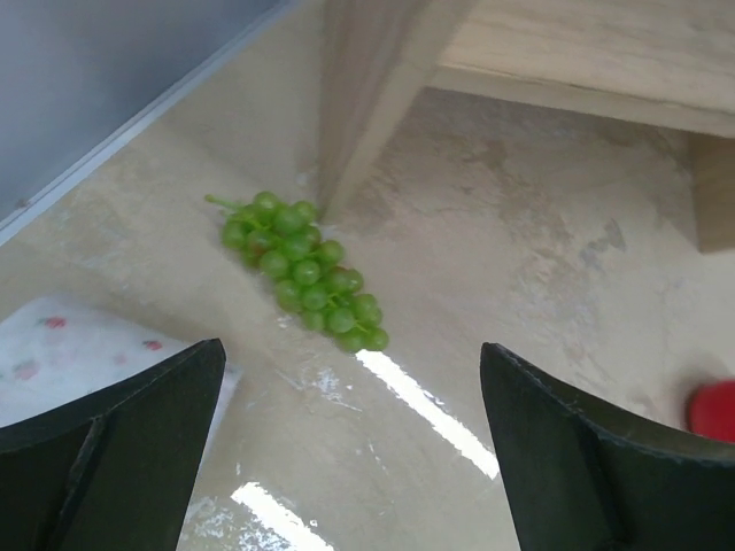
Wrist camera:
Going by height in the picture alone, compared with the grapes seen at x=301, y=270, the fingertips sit lower.
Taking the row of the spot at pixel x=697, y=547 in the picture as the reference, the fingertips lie above it.
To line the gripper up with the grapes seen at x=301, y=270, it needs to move 0.04m to the left.
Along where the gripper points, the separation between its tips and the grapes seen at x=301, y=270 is 0.13m.
